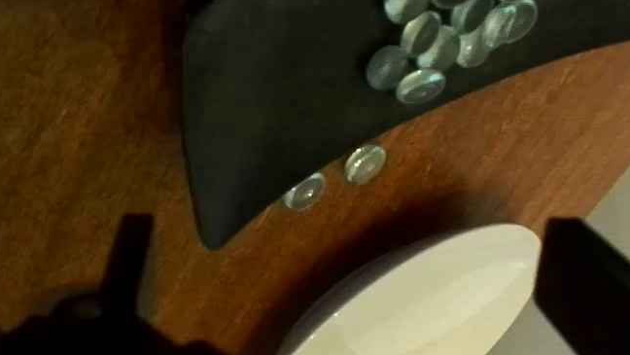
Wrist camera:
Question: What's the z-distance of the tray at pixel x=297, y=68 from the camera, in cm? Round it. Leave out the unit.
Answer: 24

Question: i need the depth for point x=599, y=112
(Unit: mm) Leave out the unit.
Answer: 433

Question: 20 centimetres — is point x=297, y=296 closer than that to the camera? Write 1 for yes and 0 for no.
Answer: 0

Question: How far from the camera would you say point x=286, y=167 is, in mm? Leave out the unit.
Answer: 261

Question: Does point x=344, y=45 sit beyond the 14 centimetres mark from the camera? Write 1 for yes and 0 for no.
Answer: 1

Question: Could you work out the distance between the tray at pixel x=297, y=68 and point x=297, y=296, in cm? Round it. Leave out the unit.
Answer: 16

